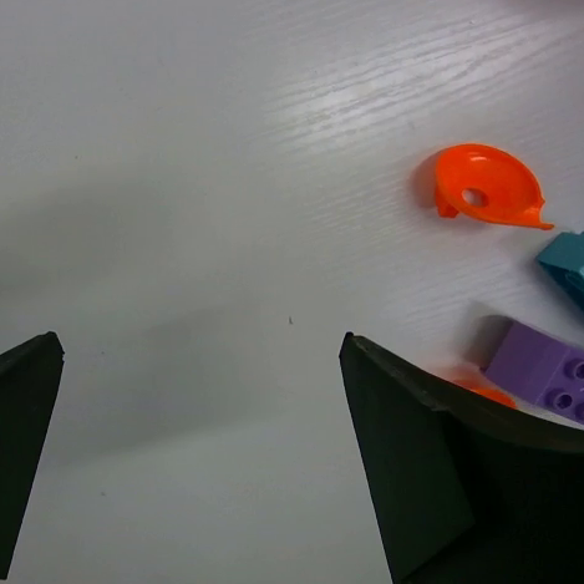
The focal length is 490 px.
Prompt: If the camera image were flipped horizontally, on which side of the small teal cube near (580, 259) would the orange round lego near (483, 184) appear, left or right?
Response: right

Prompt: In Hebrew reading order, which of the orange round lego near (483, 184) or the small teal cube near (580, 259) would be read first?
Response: the small teal cube

